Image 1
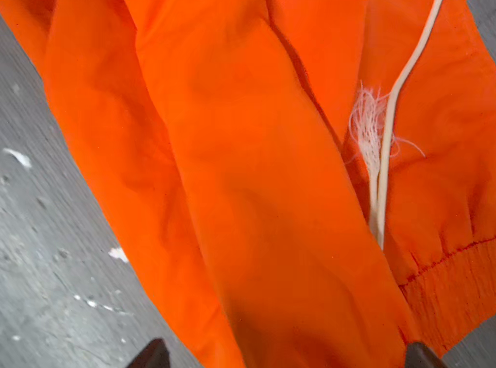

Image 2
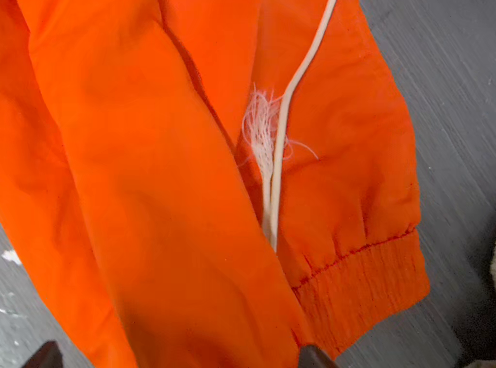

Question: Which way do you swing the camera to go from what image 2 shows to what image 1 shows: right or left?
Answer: left

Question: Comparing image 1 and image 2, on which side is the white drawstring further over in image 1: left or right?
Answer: right

